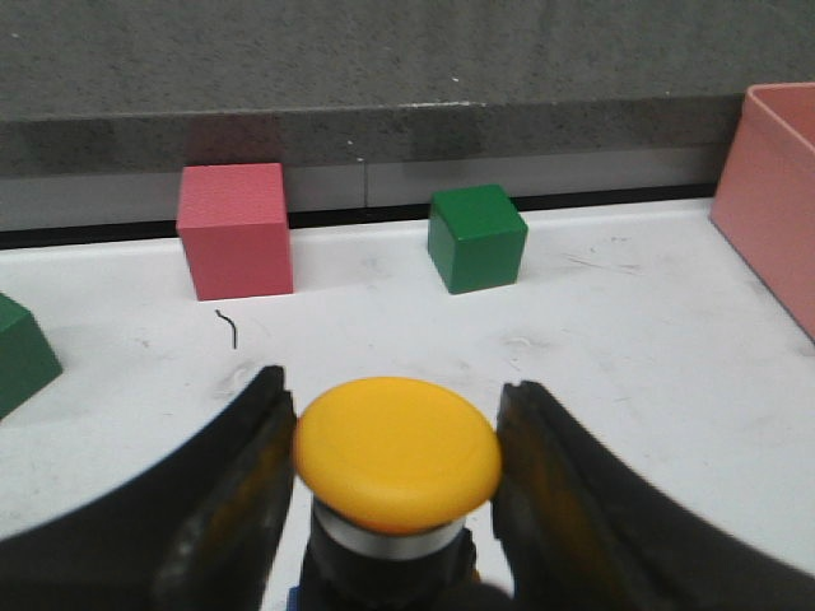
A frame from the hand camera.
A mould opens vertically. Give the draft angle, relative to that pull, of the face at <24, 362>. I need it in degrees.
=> 0
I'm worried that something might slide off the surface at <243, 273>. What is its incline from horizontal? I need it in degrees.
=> 89
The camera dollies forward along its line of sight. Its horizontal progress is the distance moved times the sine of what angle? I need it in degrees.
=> 43
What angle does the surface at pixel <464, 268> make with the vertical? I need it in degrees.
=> 1
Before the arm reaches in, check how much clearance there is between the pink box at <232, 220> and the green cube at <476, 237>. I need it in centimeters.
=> 9
